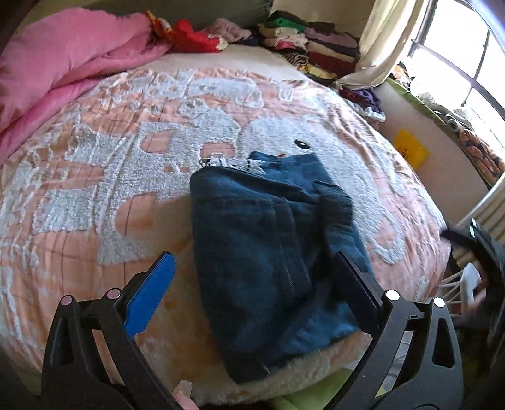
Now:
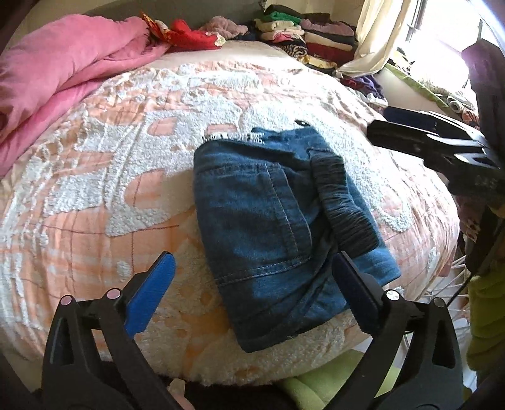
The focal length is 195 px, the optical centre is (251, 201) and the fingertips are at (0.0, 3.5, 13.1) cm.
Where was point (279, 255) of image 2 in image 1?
[275, 298]
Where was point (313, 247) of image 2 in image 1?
[311, 289]
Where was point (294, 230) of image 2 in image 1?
[292, 274]
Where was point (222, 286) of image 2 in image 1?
[215, 321]
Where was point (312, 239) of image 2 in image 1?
[311, 283]
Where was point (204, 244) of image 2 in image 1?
[198, 280]
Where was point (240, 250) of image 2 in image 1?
[236, 290]
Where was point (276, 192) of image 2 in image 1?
[279, 234]
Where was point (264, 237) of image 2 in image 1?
[261, 280]
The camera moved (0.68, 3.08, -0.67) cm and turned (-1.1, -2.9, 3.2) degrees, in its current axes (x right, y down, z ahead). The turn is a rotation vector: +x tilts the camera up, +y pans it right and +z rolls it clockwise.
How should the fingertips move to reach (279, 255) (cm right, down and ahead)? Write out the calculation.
Same point in image 1: (275, 298)
Lens distortion: too large to triangulate
Depth by eye ≈ 13.1 cm
Right of the camera = (x − centre x) × depth ÷ focal length = (279 − 251) × 13.1 ÷ 195 = 1.9 cm
Down from the camera = (y − centre y) × depth ÷ focal length = (255 − 201) × 13.1 ÷ 195 = 3.6 cm
From the fingertips = (right, down, depth) − fingertips = (1.9, 3.6, 13.1) − (0.0, 3.5, 13.1) = (1.9, 0.1, 0.0) cm
Would closing now pinch that exact spot? yes
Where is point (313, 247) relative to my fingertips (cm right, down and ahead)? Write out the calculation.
Same point in image 1: (311, 289)
Lens distortion: too large to triangulate
Depth by eye ≈ 13.7 cm
Right of the camera ≈ 4.5 cm
Down from the camera ≈ 3.4 cm
From the fingertips = (right, down, depth) − fingertips = (4.5, 3.4, 13.7) − (0.0, 3.5, 13.1) = (4.5, -0.1, 0.6) cm
Would closing now pinch that exact spot? maybe
